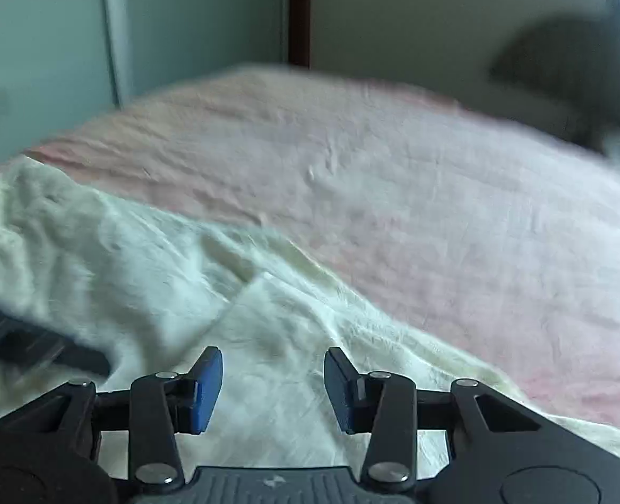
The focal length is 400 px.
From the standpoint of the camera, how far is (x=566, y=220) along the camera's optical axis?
0.353m

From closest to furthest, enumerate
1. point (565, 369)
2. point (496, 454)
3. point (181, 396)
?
1. point (496, 454)
2. point (181, 396)
3. point (565, 369)

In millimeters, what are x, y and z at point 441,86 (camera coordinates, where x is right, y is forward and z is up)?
(511, 1330, 629)

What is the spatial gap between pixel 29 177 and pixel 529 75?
142.1 cm

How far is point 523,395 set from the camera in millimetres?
202

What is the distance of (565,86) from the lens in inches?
40.12

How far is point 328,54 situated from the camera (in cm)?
154.3

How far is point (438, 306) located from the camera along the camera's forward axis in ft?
0.816

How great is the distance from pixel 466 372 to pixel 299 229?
0.513ft

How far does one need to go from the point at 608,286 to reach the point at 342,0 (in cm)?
154.9

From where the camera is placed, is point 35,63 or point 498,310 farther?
point 35,63

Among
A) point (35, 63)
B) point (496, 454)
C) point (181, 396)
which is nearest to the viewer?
point (496, 454)

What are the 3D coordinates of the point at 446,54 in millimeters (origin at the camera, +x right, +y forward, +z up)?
(524, 1261, 741)

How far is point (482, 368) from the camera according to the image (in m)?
0.209

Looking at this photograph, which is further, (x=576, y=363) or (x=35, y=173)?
(x=35, y=173)

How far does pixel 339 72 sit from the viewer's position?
1558 millimetres

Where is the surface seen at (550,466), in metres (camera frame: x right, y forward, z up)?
(0.044, 0.052, -0.037)

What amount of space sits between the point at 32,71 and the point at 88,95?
0.671ft

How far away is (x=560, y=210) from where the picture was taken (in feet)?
1.203

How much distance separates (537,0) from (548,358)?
1.345m

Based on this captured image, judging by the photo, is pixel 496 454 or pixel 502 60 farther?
pixel 502 60

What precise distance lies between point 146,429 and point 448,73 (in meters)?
1.523

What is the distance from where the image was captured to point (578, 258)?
305 mm
